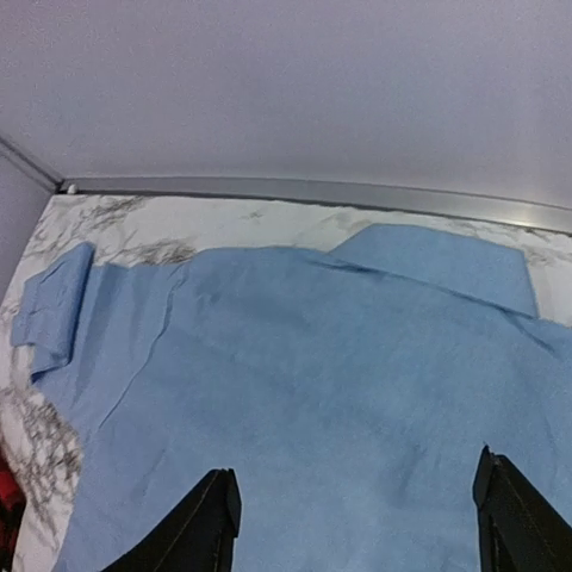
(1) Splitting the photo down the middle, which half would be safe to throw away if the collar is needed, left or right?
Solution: Left.
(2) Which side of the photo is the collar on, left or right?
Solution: Right.
